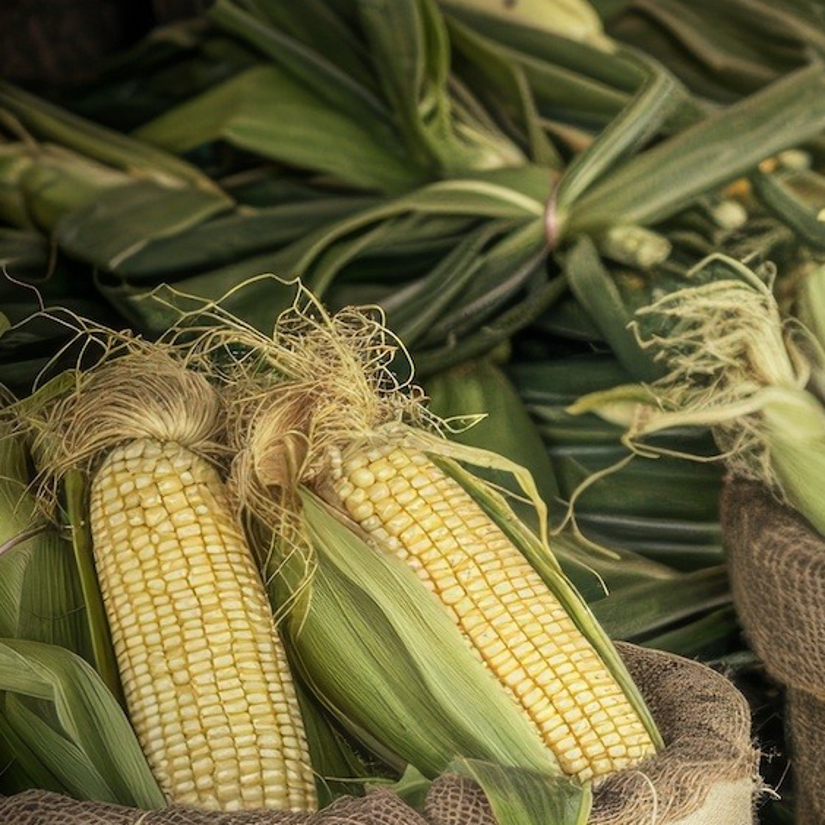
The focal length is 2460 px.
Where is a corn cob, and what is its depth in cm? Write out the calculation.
Position in the image: (427, 528)
Opposite edges: (242, 332), (641, 756)
Apparent size = sqrt((641 - 242)^2 + (756 - 332)^2) = 582 px
Real size ≈ 23.3 cm
Distance = focal length * real size / apparent size = 2460 * 23.3 / 582 = 98.5 cm
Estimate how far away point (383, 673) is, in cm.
98.0
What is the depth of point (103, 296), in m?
1.267
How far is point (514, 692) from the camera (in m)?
0.968
